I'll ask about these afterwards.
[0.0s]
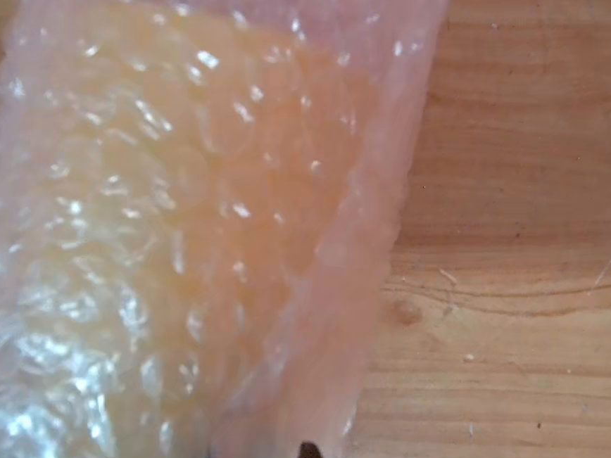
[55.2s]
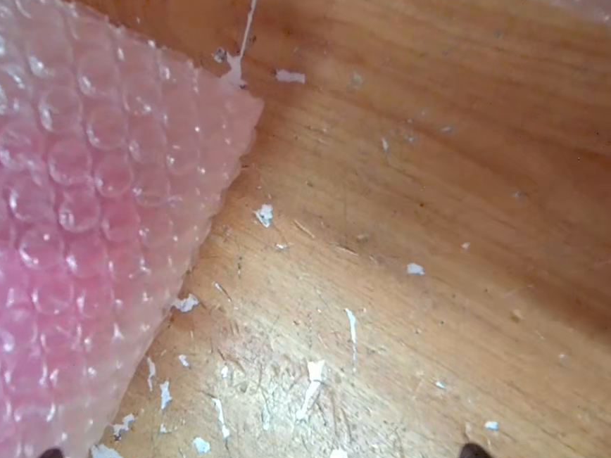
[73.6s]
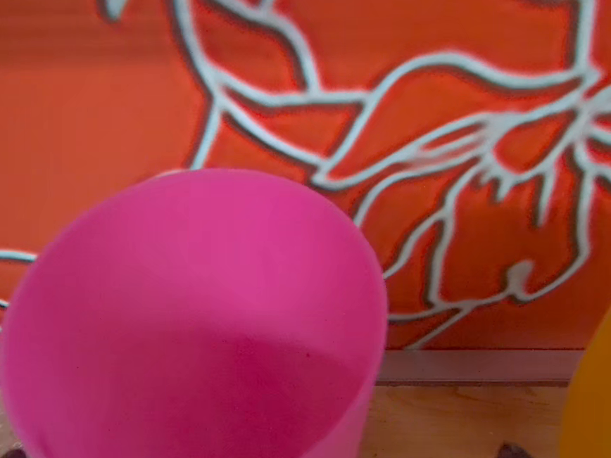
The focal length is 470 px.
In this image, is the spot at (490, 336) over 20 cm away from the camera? Yes.
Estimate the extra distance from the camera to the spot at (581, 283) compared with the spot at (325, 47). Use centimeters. 8.7 cm.
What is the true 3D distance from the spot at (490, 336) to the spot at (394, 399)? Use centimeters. 7.6 cm.
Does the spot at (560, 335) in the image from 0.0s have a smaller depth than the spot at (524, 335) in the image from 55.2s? No.
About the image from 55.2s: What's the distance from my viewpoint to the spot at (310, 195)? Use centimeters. 15.2 cm.
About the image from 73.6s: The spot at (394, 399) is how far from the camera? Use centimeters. 27.5 cm.
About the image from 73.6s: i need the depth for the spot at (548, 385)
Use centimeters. 29.0 cm.
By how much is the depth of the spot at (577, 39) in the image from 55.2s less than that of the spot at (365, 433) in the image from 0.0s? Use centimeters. 4.0 cm.
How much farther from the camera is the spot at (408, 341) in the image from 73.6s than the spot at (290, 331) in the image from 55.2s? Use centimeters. 14.4 cm.
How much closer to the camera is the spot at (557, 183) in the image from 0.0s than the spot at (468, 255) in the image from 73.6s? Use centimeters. 10.7 cm.
